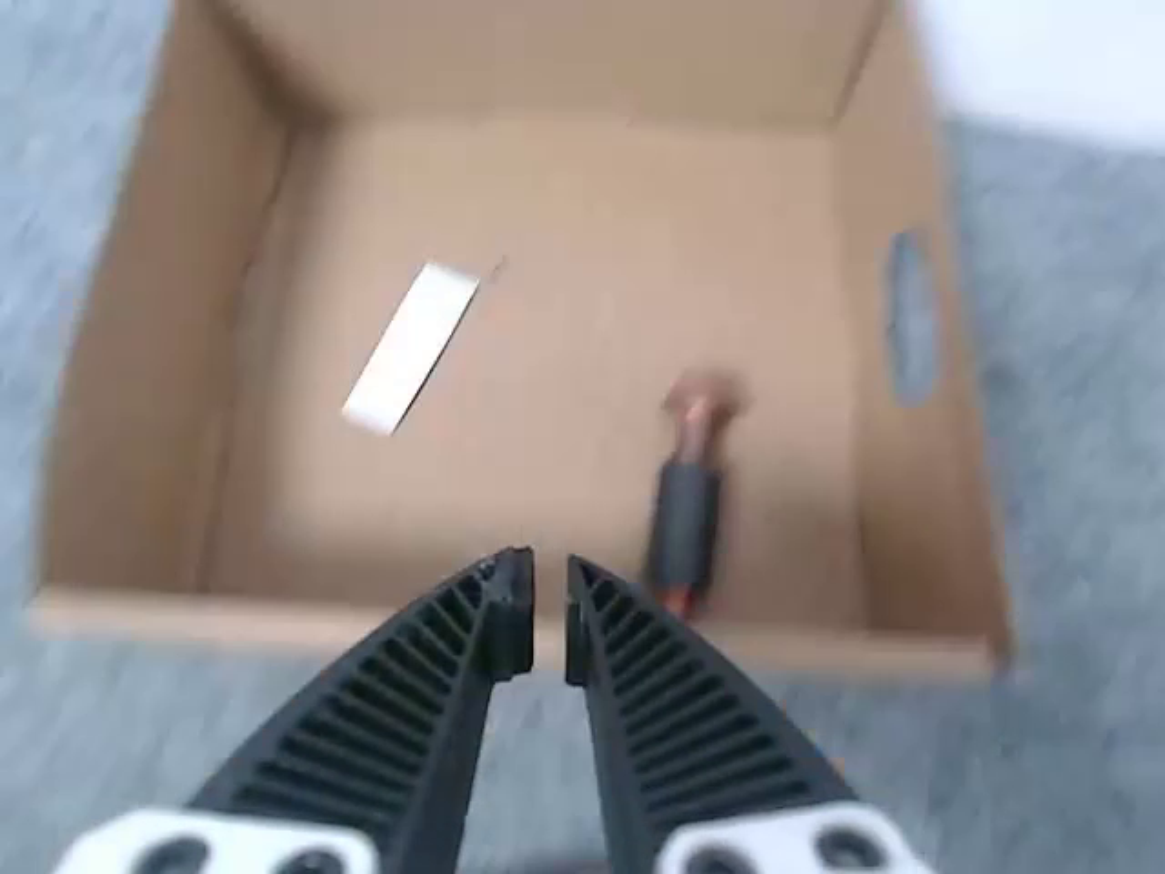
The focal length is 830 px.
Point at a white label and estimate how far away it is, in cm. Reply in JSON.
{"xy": [414, 348], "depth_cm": 24.3}
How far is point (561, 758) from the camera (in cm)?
20.7
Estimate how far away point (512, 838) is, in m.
0.202
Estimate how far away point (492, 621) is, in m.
0.115
